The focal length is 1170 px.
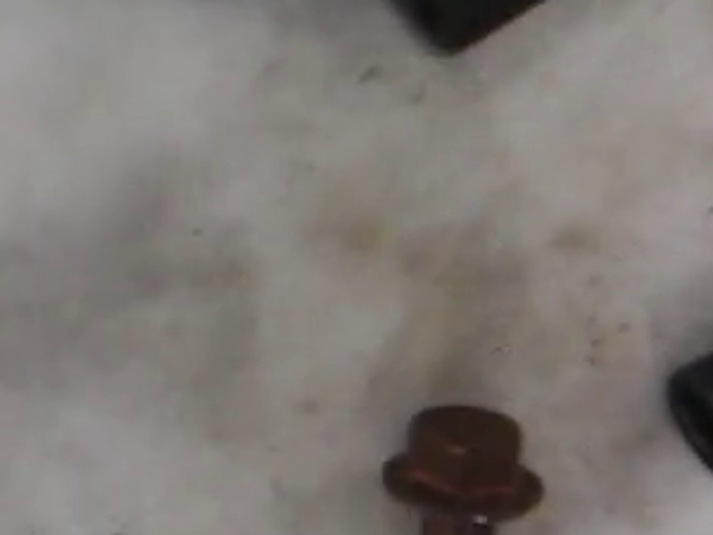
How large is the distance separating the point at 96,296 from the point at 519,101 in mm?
59

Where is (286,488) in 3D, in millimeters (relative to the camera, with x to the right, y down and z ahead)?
(-9, 29, 156)

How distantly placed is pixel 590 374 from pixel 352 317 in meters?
0.04

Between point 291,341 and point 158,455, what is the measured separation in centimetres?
2.2

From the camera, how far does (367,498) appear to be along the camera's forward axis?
0.522 feet

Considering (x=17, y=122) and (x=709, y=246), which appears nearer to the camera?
(x=17, y=122)

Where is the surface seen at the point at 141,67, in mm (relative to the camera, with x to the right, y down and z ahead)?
(-25, -23, 142)

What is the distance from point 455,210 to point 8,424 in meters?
0.06

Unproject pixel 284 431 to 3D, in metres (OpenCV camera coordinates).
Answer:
(-0.009, 0.021, 0.155)

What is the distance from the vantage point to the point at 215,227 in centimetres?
14.8

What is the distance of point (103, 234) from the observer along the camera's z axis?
145 millimetres

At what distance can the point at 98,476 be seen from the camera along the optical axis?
5.92 inches

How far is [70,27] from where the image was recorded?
0.459 feet

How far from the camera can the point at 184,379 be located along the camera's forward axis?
150mm

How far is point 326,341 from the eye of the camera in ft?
0.50

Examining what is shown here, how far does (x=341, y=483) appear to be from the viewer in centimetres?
15.8

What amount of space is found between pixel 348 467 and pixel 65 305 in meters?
0.04

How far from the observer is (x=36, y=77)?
14.0 cm

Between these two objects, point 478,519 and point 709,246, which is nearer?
point 478,519

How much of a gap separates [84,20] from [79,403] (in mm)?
46
